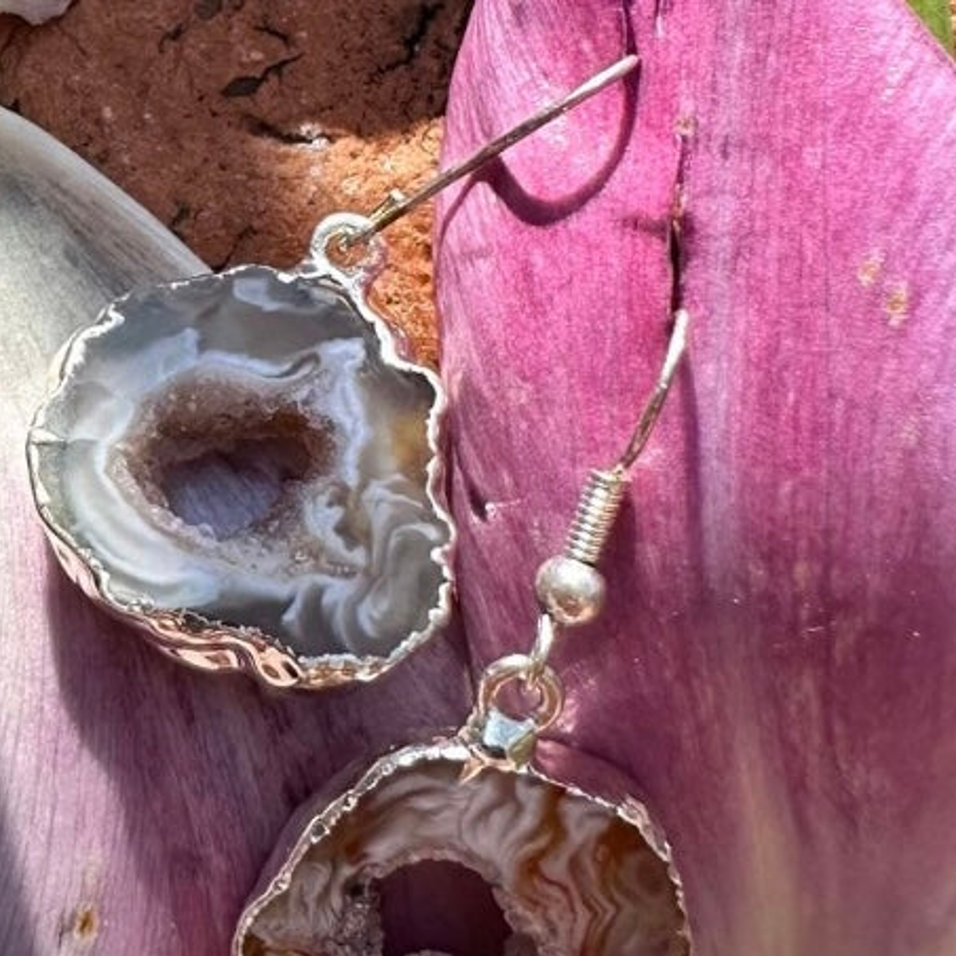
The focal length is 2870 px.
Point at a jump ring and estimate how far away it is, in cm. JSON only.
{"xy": [528, 680], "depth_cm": 12.5}
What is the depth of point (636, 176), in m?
0.124
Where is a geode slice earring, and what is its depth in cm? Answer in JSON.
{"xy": [532, 870], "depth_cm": 12.5}
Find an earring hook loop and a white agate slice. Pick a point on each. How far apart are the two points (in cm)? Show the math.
Earring hook loop: pixel (488, 150), depth ≈ 12.8 cm
White agate slice: pixel (250, 473), depth ≈ 13.0 cm
Gap across the image ≈ 1.8 cm
Depth gap = 13.0 - 12.8 = 0.2 cm
Straight-line distance = √(gap across the image² + depth gap²) = √(1.8² + 0.2²) = 1.8 cm
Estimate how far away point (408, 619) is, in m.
0.125
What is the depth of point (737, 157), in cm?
12.2
